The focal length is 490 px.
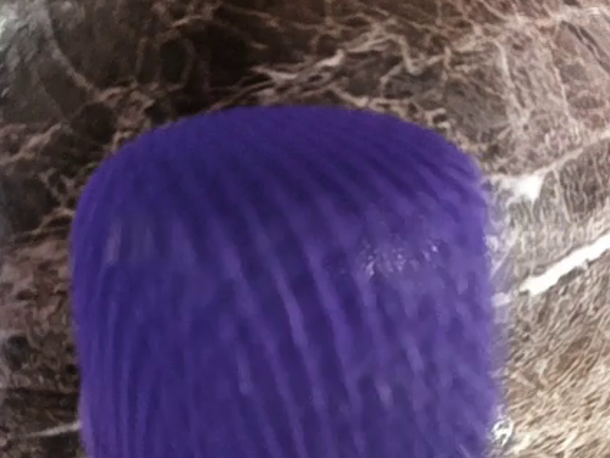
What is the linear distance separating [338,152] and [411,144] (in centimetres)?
1.5

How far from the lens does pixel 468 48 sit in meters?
0.079

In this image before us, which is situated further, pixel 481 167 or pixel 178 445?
pixel 481 167

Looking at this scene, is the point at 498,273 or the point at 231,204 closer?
the point at 231,204

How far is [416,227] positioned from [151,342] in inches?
1.69

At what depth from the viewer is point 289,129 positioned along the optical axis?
0.071 metres

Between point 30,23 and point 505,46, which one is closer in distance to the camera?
point 30,23

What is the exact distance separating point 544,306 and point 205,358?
83 millimetres

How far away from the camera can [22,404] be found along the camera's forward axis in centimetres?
7.7

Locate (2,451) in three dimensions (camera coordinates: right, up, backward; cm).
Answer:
(-6.1, -4.5, -7.9)

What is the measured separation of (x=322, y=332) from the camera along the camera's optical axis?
0.065 m

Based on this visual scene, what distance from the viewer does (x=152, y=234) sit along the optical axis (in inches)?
2.54

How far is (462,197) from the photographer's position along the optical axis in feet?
0.280

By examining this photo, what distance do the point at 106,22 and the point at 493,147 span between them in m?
0.069

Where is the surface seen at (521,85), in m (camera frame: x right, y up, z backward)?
(0.041, 0.027, -0.084)

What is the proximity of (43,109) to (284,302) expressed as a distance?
0.044m

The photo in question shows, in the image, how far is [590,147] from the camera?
95mm

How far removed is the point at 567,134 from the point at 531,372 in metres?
0.062

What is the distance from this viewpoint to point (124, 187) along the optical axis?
0.217 ft

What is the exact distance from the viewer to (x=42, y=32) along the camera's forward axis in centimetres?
5.9

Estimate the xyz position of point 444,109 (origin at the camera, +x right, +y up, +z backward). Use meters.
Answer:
(0.024, 0.021, -0.081)
